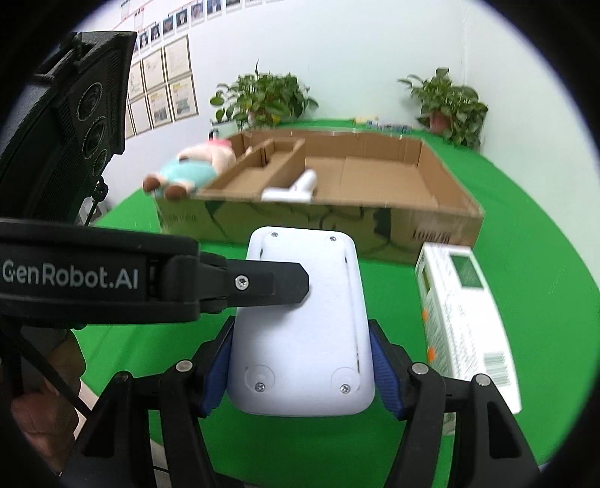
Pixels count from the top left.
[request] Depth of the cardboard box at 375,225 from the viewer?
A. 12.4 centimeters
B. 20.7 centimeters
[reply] B.
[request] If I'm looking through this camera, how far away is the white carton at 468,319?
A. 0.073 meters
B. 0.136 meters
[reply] B.
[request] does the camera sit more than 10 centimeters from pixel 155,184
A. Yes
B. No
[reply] A.
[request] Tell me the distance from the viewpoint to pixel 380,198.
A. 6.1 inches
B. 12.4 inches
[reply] B.
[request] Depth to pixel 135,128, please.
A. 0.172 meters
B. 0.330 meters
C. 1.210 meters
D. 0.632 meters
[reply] C.
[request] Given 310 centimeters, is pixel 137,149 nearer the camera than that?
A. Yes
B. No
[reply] A.
